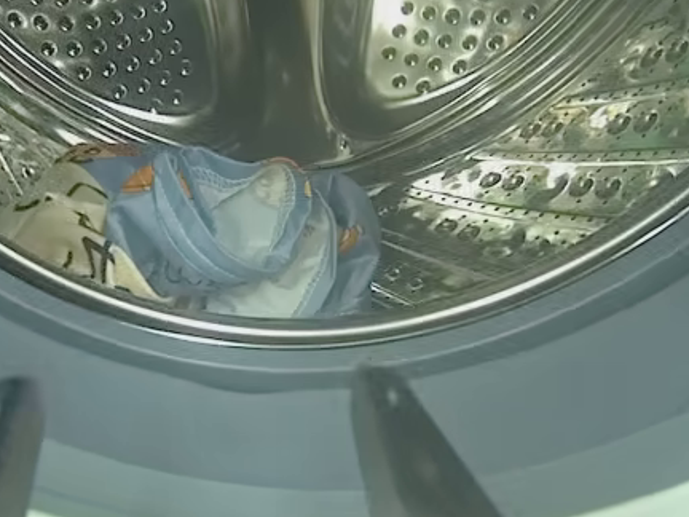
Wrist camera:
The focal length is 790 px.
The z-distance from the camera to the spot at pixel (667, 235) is 25.8 cm.
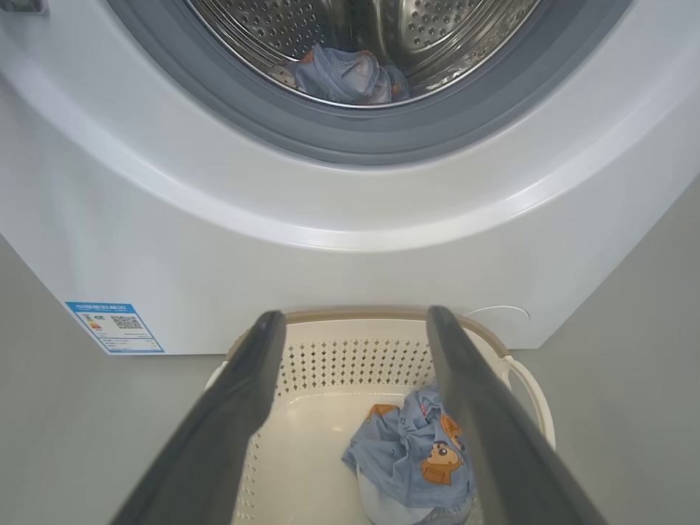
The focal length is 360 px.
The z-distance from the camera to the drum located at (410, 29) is 50.7 cm.
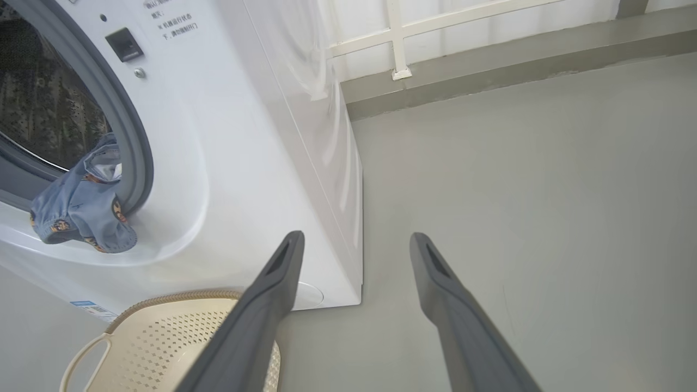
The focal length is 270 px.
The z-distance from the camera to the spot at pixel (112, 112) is 24.0 cm.
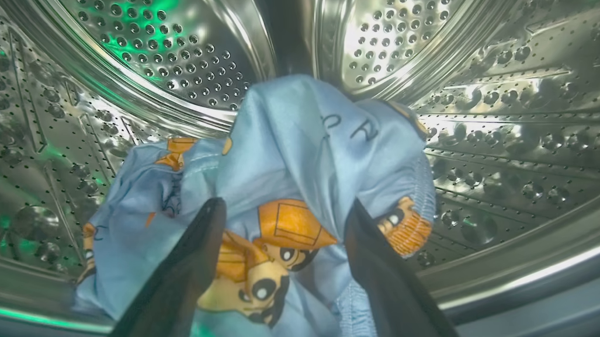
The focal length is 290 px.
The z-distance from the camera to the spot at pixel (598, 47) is 20.5 cm.
